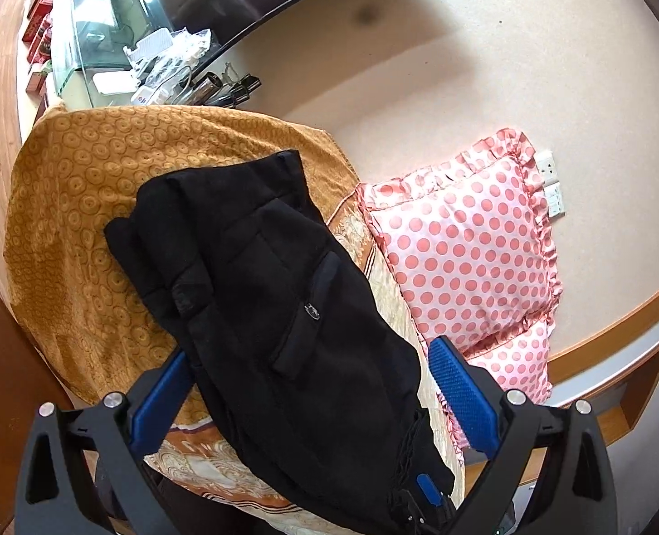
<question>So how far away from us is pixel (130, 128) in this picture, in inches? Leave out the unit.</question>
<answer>4.7</answer>
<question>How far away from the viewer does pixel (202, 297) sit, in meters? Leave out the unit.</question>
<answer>0.110</answer>
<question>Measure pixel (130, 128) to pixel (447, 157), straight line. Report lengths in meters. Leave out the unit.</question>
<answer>0.642</answer>
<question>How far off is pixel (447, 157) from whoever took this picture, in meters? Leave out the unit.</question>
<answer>0.586</answer>
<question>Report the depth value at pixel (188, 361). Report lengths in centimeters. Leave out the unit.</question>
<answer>9.9</answer>
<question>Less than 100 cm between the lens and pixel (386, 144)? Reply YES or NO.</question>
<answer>YES</answer>
